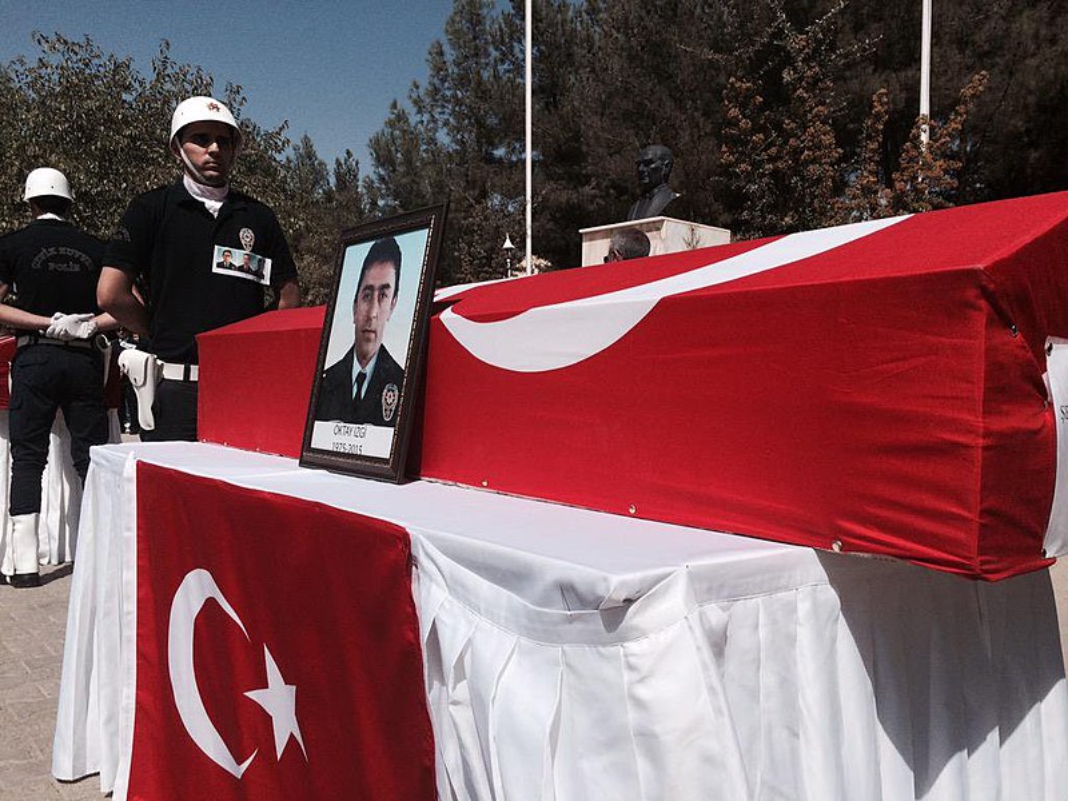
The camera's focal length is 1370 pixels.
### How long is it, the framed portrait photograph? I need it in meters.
~0.60 metres

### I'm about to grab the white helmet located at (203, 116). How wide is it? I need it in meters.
~0.21 metres

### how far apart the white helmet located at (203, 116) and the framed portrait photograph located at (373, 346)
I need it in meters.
~1.44 metres

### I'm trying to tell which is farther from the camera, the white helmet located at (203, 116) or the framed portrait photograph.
The white helmet

